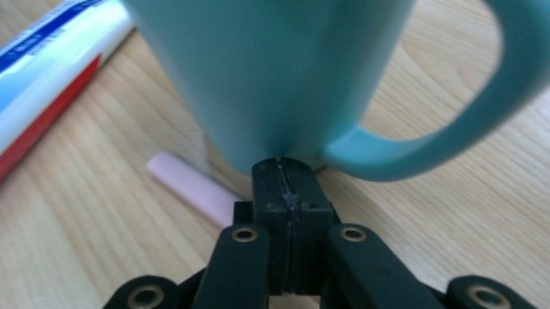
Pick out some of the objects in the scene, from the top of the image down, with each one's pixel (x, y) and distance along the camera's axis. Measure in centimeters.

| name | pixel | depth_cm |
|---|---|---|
| pink chalk stick | [188, 183] | 13.1 |
| black plastic part | [290, 202] | 9.2 |

